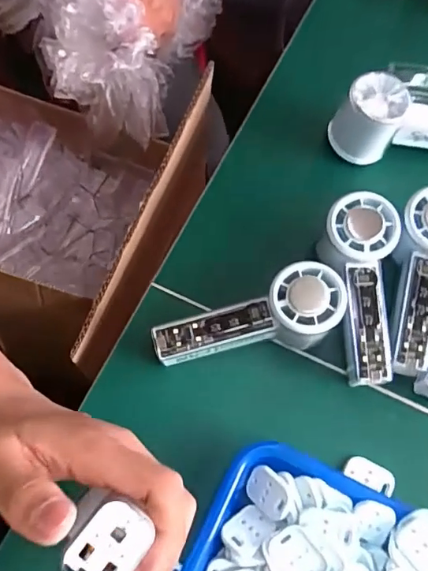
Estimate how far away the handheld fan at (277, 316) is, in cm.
41.0
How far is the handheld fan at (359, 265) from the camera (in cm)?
40.5
